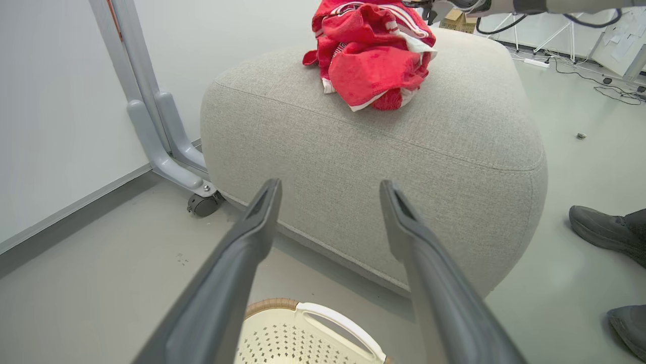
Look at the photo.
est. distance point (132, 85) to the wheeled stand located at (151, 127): 3.9 inches.
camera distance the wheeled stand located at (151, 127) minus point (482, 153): 11.7 inches.
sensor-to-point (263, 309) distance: 11.8 inches.
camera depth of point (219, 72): 28.2 inches.
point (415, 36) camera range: 13.5 inches.
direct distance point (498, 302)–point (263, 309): 18.3 inches.
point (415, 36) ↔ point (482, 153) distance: 7.4 inches.
